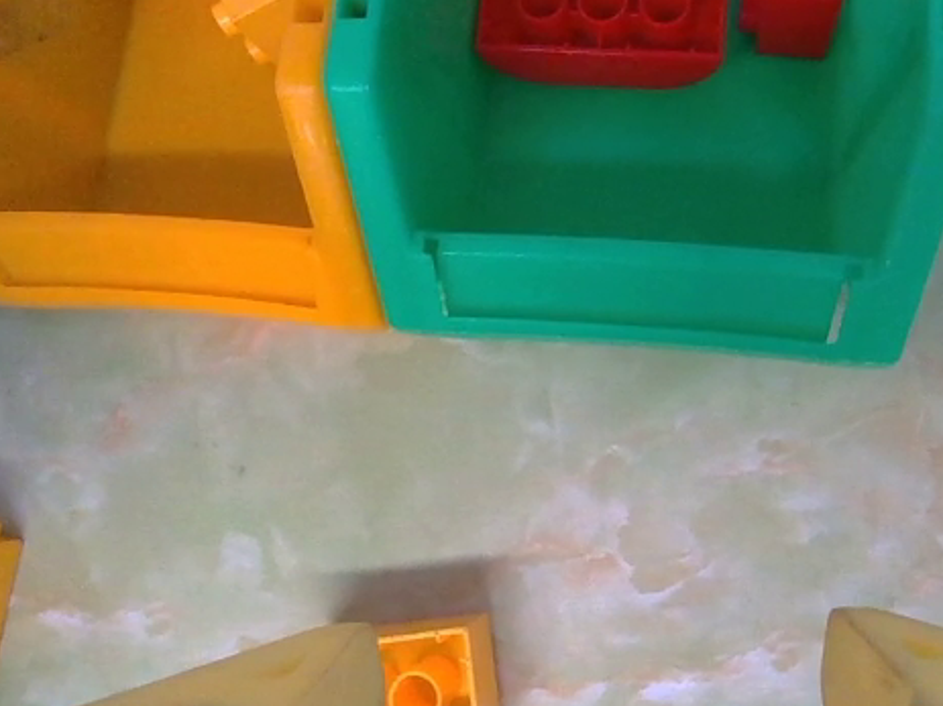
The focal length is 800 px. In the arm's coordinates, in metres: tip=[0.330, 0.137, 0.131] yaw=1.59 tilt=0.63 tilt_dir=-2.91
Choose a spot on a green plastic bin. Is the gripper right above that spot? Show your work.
Green plastic bin: pixel (758, 208)
Spot straight below the gripper: (670, 558)
Offset right in the image ≈ 0.028 m
Offset up in the image ≈ 0.092 m
Image right, in the arm's axes = (cos(yaw), sin(yaw)) = (cos(1.59), sin(1.59)) = (-0.019, 1.000)
Image up, in the arm's axes = (-sin(yaw), cos(yaw)) = (-1.000, -0.019)
Move = offset right × image right + offset up × image up = 0.028 × (-0.019, 1.000) + 0.092 × (-1.000, -0.019) = (-0.093, 0.026) m
New position = tip + move = (0.330, 0.137) + (-0.093, 0.026) = (0.237, 0.163) m
Length of the move = √((-0.093)² + 0.026²) = 0.097 m
Lined up (within 0.02 m)? 0.097 ≥ 0.02, so no
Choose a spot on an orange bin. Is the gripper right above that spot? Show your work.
Orange bin: pixel (121, 163)
Spot straight below the gripper: (670, 558)
Offset right in the image ≈ -0.163 m
Offset up in the image ≈ 0.121 m
Image right, in the arm's axes = (cos(yaw), sin(yaw)) = (cos(1.59), sin(1.59)) = (-0.019, 1.000)
Image up, in the arm's axes = (-sin(yaw), cos(yaw)) = (-1.000, -0.019)
Move = offset right × image right + offset up × image up = -0.163 × (-0.019, 1.000) + 0.121 × (-1.000, -0.019) = (-0.118, -0.165) m
New position = tip + move = (0.330, 0.137) + (-0.118, -0.165) = (0.212, -0.028) m
Length of the move = √((-0.118)² + (-0.165)²) = 0.203 m
Lined up (within 0.02 m)? 0.203 ≥ 0.02, so no
